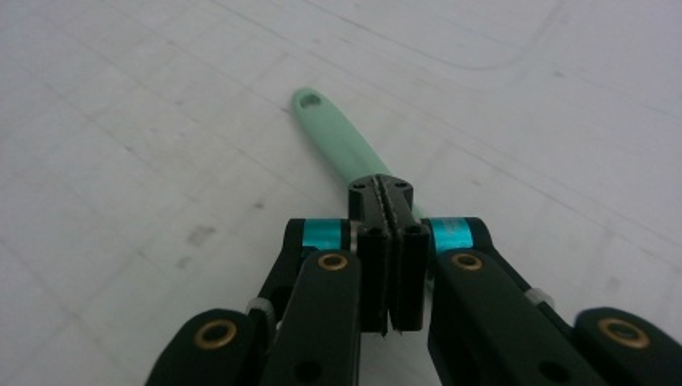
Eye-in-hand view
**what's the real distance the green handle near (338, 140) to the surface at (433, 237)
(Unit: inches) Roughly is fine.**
2 inches

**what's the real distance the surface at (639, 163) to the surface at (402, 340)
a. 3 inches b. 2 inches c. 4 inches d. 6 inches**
c

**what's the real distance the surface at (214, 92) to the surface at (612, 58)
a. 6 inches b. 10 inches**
a

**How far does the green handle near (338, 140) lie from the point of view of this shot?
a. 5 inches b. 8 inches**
a

